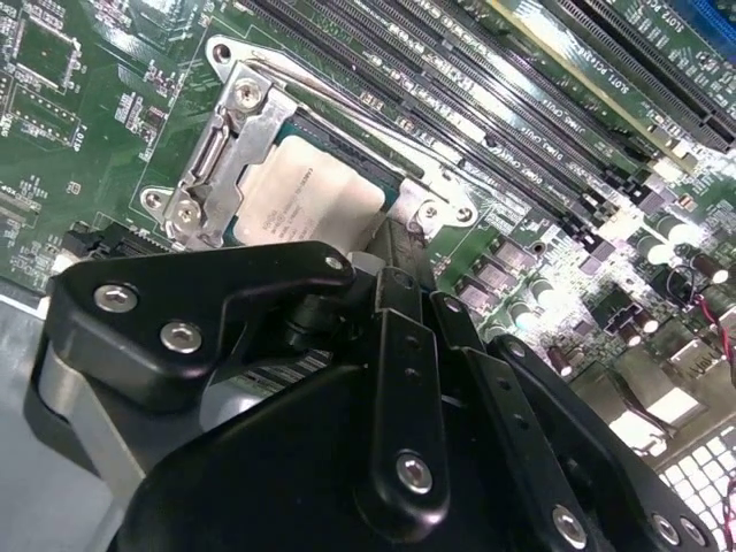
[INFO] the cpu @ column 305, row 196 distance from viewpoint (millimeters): 152
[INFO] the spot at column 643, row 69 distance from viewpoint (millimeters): 131
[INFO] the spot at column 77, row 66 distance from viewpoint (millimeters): 141
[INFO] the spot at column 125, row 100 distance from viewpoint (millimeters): 145
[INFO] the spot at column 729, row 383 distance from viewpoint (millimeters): 170
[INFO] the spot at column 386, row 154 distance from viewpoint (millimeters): 151
